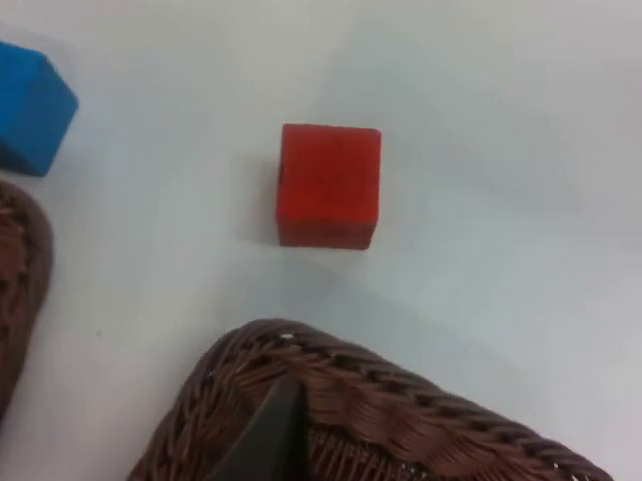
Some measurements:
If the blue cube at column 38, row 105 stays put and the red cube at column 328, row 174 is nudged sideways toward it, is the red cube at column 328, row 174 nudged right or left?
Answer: Left.
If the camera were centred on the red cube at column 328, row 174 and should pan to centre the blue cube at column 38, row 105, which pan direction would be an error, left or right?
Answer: Right.
